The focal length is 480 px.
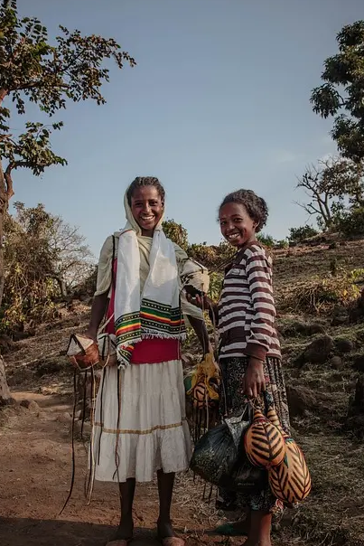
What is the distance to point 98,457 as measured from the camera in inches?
94.7

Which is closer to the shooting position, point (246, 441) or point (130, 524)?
point (246, 441)

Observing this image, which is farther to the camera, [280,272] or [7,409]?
[280,272]

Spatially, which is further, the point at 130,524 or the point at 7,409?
the point at 7,409

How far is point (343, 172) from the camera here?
27610 mm

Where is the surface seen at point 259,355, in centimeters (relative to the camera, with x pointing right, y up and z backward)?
(35, -38, -219)

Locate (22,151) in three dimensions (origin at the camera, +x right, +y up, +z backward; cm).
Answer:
(-231, 175, -696)

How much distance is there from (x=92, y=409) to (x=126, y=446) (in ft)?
0.87

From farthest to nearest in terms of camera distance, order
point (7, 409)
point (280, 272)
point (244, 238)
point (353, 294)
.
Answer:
point (280, 272), point (353, 294), point (7, 409), point (244, 238)

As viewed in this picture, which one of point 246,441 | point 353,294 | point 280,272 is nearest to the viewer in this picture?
point 246,441

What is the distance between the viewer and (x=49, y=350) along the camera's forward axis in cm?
1051

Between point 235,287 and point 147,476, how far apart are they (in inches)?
41.2

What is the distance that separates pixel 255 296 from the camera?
89.7 inches

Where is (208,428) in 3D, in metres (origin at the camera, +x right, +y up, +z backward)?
(0.14, -0.82, -2.51)

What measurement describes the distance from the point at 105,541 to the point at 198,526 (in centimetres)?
56

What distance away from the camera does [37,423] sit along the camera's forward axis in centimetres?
556

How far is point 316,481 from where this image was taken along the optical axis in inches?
126

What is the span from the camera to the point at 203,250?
1407cm

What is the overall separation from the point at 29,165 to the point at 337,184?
2355 centimetres

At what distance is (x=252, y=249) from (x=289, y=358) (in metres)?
4.00

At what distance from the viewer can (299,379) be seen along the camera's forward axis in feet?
17.5

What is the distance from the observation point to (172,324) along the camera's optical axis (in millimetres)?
2566

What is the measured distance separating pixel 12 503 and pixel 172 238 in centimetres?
1059
